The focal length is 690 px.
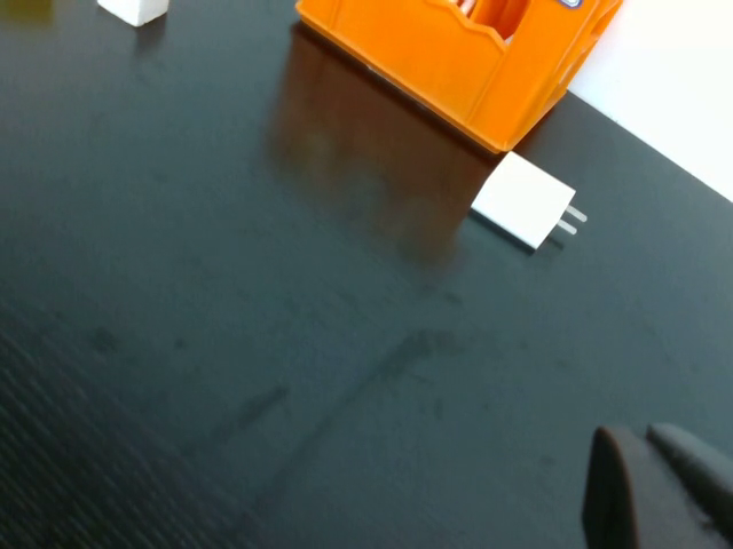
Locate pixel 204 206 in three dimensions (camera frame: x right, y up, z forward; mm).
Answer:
(-88, 46, 384)

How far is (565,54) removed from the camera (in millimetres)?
442

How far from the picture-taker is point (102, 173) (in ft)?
1.233

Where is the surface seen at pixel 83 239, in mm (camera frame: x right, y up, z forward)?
(-139, 25, 345)

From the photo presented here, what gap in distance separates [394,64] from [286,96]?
8.8 cm

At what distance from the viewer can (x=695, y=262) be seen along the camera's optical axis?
0.503 m

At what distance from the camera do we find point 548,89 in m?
0.480

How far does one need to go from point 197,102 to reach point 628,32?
1.138 ft

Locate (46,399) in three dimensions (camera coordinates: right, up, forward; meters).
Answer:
(-0.131, -0.046, 0.289)

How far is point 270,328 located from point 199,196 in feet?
0.308

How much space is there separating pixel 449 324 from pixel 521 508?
106 mm

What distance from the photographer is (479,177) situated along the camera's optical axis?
485 mm

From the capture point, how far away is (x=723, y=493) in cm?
9.3

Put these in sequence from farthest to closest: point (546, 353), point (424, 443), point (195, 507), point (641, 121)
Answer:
point (641, 121) → point (546, 353) → point (424, 443) → point (195, 507)

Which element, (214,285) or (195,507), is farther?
(214,285)

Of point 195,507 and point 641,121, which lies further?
point 641,121

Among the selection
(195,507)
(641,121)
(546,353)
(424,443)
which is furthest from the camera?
(641,121)

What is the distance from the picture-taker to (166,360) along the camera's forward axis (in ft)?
1.042

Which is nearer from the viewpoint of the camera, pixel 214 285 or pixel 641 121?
pixel 214 285

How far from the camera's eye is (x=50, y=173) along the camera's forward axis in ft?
1.194

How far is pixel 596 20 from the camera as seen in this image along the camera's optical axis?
1.484ft

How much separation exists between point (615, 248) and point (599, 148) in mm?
117

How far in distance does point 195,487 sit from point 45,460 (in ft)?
0.192
